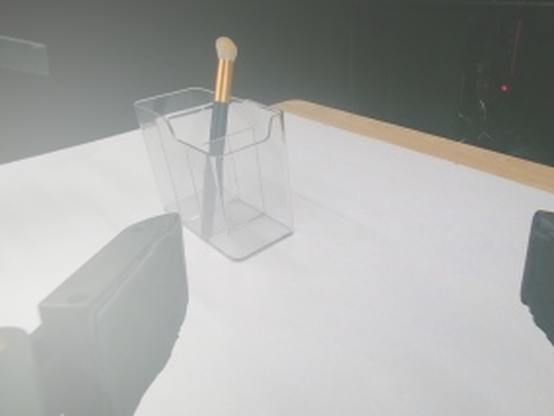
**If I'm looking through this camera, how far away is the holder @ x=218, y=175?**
Approximately 28.6 centimeters

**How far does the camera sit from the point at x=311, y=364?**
Approximately 23.1 centimeters

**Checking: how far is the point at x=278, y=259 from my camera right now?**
Approximately 32.0 centimeters

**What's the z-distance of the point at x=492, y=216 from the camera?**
Approximately 33.8 centimeters

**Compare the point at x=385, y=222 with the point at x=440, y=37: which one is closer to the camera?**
The point at x=385, y=222

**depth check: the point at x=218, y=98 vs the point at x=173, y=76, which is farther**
The point at x=173, y=76

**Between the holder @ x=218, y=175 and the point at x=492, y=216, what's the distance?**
Approximately 22.6 centimeters

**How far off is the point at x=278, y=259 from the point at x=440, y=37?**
Approximately 141.5 centimeters

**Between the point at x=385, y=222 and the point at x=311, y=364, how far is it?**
Approximately 15.7 centimeters

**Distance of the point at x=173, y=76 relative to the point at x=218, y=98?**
Approximately 84.5 centimeters

